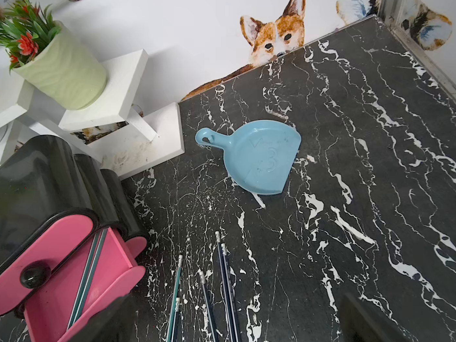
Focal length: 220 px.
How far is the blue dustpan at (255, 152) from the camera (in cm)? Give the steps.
True size ~ 20.2 cm
Edge pixels: (198, 131), (291, 166)
Size in pixels = sqrt((291 - 198)**2 + (166 - 131)**2) = 99 px
Distance = focal length * true size / size in pixels = 220 * 20.2 / 99 = 44.9 cm
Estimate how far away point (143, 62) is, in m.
0.416
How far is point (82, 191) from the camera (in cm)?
32.5
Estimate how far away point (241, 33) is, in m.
0.501
